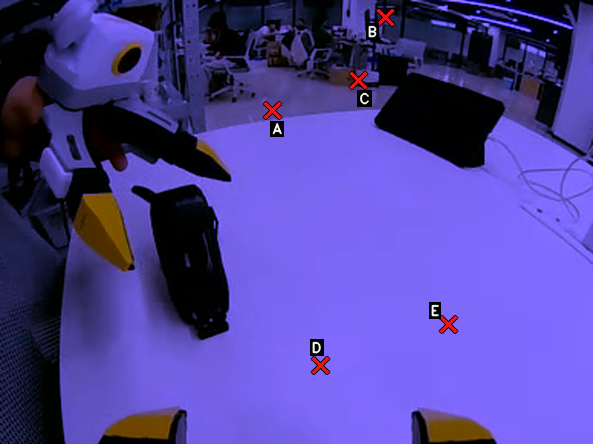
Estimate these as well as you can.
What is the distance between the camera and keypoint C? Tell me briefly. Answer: Roughly 4.44 metres.
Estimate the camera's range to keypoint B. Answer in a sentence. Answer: It's 5.03 metres away.
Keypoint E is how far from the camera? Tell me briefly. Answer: Close to 0.23 metres.
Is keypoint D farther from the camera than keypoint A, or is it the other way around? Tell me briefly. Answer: Keypoint A.
